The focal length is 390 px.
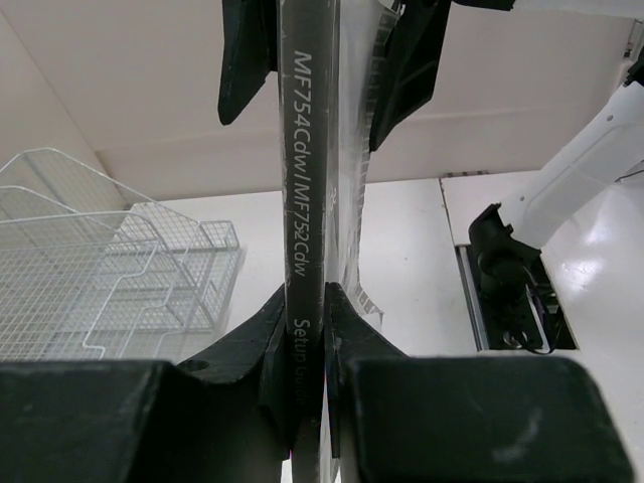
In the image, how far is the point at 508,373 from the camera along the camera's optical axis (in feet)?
0.108

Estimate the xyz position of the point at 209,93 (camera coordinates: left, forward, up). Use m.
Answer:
(0.214, 0.729, 0.287)

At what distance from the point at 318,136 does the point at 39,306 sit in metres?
0.776

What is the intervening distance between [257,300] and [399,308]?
23.6cm

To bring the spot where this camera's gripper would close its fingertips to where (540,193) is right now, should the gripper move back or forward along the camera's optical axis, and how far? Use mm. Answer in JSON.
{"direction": "forward", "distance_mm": 301}

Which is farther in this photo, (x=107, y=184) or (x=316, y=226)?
(x=107, y=184)

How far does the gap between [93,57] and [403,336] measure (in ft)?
2.345

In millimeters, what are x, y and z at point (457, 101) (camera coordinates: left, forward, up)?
(-239, 708, 264)

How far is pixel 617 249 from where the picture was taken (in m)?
0.623

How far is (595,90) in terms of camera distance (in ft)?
2.225

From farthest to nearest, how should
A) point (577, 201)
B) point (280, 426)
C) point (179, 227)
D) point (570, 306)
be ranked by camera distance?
point (179, 227) > point (570, 306) > point (577, 201) > point (280, 426)

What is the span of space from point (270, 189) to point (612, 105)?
63.8 centimetres

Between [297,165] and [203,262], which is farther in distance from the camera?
[203,262]

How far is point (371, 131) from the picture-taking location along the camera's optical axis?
8.40 inches

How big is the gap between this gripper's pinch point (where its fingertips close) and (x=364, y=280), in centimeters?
51.5

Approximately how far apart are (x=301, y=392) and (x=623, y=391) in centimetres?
54.5

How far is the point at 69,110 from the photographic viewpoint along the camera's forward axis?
77.0cm

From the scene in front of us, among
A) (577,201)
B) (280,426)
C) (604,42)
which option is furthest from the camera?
(604,42)

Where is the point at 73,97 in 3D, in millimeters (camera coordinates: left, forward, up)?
(483, 750, 289)

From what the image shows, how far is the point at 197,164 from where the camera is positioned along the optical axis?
33.32 inches

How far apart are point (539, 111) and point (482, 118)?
10.0 centimetres

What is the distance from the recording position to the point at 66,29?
0.661m

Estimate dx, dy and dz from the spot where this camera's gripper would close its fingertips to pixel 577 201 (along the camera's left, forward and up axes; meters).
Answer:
(-0.288, 0.287, 0.067)

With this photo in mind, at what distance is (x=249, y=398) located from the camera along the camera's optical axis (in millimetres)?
62

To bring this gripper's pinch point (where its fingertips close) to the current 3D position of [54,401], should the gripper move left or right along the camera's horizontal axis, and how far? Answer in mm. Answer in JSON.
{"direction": "left", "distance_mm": 16}

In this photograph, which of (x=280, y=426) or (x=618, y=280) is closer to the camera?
(x=280, y=426)

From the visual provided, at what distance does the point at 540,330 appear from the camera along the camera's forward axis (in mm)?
548
